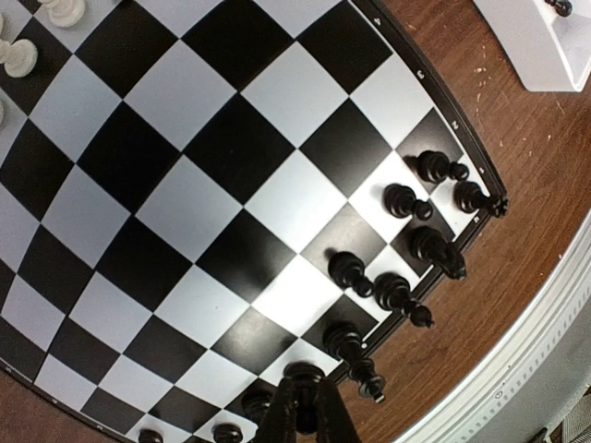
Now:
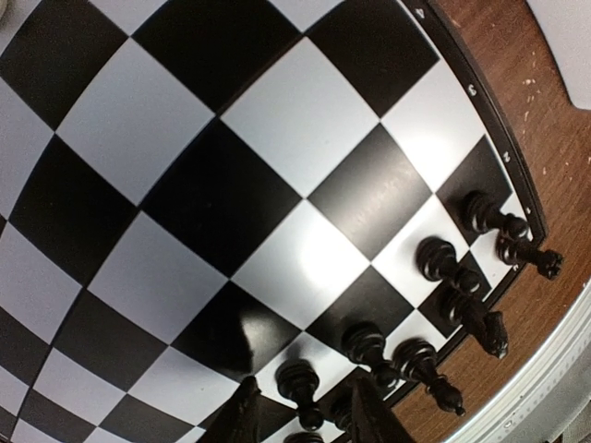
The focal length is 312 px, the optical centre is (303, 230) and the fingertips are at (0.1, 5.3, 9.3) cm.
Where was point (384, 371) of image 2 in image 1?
[362, 282]
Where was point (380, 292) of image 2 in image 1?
[357, 226]
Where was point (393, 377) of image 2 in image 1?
[369, 287]
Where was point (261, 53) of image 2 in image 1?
[266, 51]
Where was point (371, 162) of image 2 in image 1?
[344, 125]
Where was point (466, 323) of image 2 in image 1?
[431, 255]
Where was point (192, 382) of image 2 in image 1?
[209, 301]
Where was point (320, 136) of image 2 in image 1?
[307, 106]
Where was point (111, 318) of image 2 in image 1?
[149, 241]
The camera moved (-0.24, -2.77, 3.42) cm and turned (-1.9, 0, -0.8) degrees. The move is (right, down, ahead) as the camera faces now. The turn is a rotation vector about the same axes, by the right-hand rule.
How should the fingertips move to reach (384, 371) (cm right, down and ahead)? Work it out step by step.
Same point in image 1: (362, 282)
Lens distortion: too large to triangulate
Depth ≈ 9.0 cm
Right of the camera ≈ 2.6 cm
Down from the camera ≈ 4.5 cm
Offset = (right, down, depth) − fingertips = (2.6, 4.5, 9.0) − (0.1, 5.3, 9.3) = (2.5, -0.8, -0.3) cm
If I closed now, would that point be between the fingertips? maybe
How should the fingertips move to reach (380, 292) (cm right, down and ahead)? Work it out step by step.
Same point in image 1: (357, 226)
Lens distortion: small
With the camera's turn undone = (357, 226) rotated by (1.9, 0, 0.8) degrees = (357, 216)
Disparity in y = 216 − 292 = -76 px
Pixels from centre = 216 − 230 = -14 px
Depth = (focal length × move down − pixels from centre × move ahead) / disparity = (312 × (-2.77) − (-14) × 3.42) / (-76) = (-864.24 − (-47.88)) / (-76) = -816.36 / (-76) = 10.7 cm
Right of the camera = (x − centre x) × depth / focal length = (380 − 303) × 10.7 / 312 = 2.6 cm
Down from the camera = (y − centre y) × depth / focal length = (292 − 230) × 10.7 / 312 = 2.1 cm
Offset = (right, down, depth) − fingertips = (2.6, 2.1, 10.7) − (0.1, 5.3, 9.3) = (2.5, -3.2, 1.4) cm
If I closed now, would that point be between the fingertips? no
